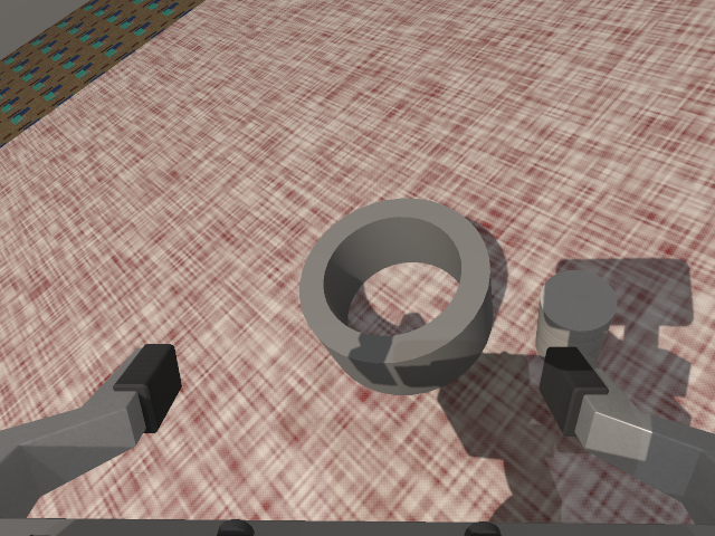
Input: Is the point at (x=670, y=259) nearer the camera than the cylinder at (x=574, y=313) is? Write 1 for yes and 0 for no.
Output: 0
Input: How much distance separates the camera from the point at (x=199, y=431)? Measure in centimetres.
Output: Close to 28.1 centimetres.
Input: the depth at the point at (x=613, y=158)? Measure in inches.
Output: Approximately 12.2 inches.
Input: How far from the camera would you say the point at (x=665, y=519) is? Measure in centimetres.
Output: Around 19.9 centimetres.
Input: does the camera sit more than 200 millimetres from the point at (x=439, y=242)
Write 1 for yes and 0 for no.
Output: 1
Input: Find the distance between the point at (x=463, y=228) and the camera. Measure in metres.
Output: Somewhere near 0.252 metres.
